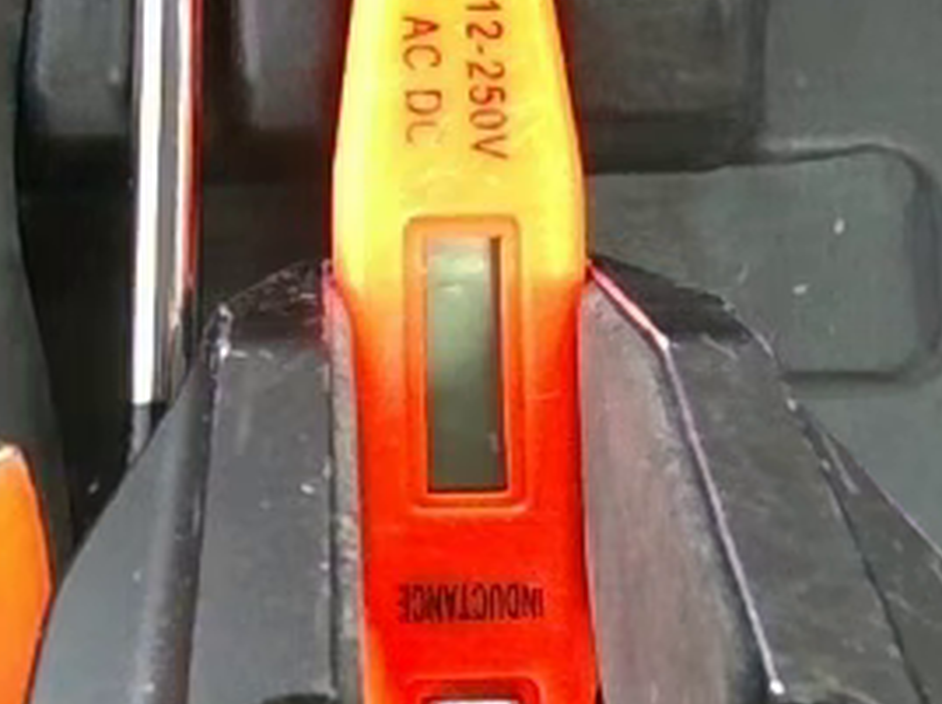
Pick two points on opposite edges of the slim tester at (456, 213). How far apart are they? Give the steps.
Physical span ≈ 1.7 cm
Edge pixels: (335, 217), (584, 210)
Span in the image = √((584 − 335)² + (217 − 210)²) = 249 px
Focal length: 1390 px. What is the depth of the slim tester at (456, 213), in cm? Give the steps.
Distance from the camera = focal length × physical span / span in the image = 1390 × 1.7 / 249 = 9.5 cm
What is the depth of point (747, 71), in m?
0.10
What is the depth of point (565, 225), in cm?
9.4
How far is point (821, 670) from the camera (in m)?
0.06
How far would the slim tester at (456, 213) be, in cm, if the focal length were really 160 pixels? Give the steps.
Distance from the camera = focal length × physical span / span in the image = 160 × 1.7 / 249 = 1.1 cm
